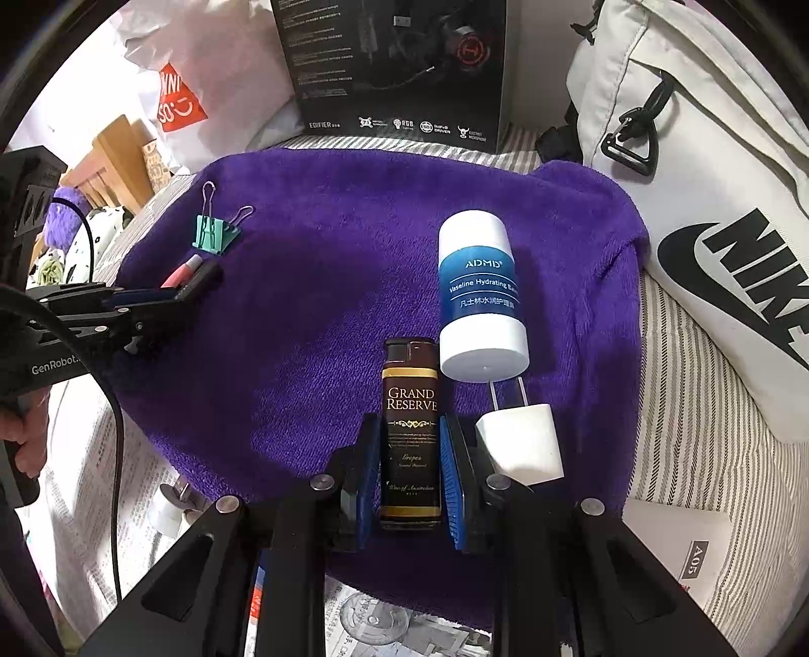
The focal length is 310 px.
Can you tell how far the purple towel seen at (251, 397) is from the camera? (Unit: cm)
14.0

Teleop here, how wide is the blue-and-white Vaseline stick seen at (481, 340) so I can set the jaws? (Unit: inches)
1.3

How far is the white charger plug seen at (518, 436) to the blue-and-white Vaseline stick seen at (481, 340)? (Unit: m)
0.036

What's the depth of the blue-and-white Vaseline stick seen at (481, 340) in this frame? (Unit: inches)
4.2

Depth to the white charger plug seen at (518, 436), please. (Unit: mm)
99

